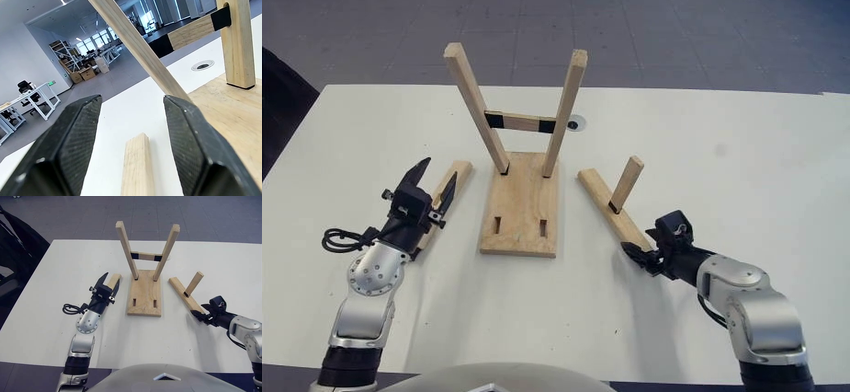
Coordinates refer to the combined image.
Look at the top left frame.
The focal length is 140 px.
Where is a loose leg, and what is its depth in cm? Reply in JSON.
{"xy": [137, 168], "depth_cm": 17.3}
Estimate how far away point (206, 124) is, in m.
0.063
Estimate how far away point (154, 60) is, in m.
0.172
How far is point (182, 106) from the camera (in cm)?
7.4
